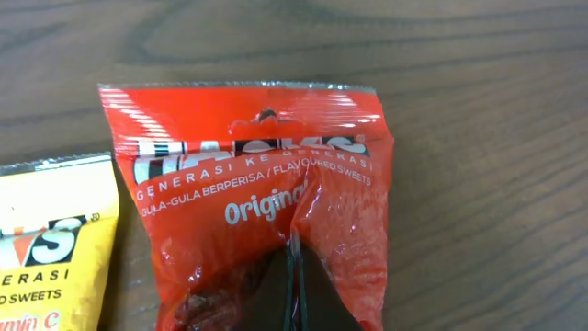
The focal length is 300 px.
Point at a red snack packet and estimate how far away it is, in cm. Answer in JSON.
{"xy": [254, 159], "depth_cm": 11.4}
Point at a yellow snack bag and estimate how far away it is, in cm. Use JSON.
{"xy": [58, 192], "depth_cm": 12.0}
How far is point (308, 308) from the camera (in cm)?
6.3
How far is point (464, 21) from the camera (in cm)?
17.4
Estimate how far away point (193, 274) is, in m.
0.098
